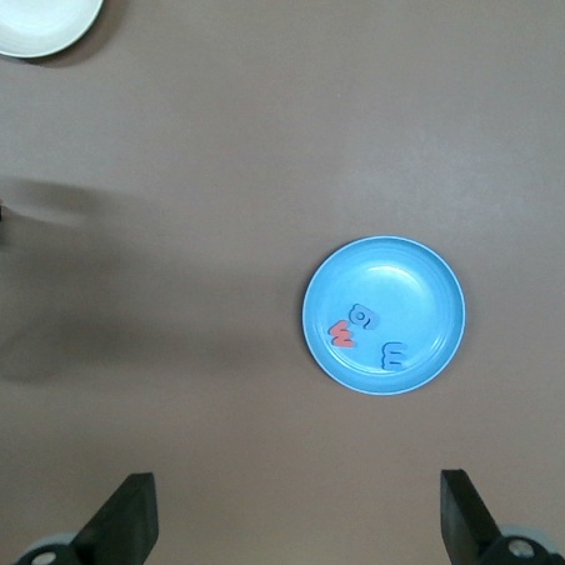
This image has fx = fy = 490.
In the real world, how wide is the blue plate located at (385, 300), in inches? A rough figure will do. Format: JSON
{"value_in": 8}
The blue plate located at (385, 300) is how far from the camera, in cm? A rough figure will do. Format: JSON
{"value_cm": 60}
